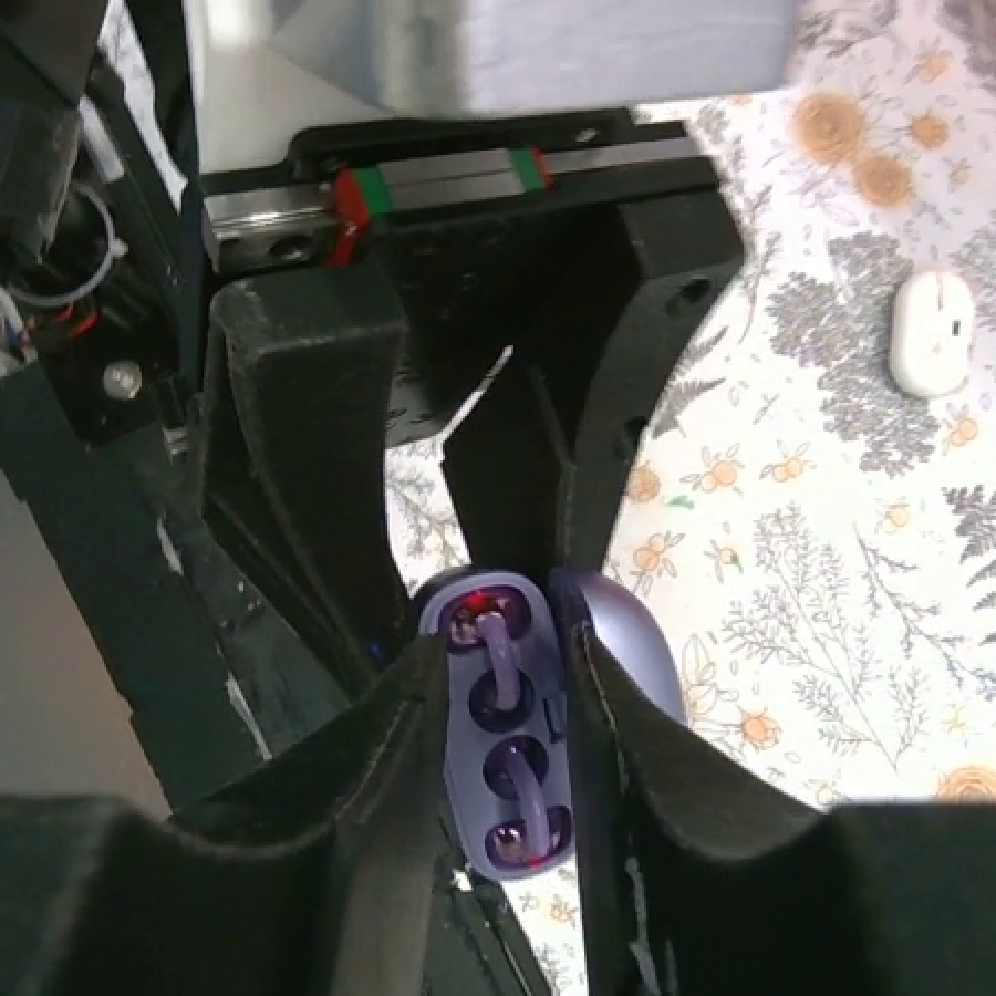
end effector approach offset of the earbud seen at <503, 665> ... 7 millimetres
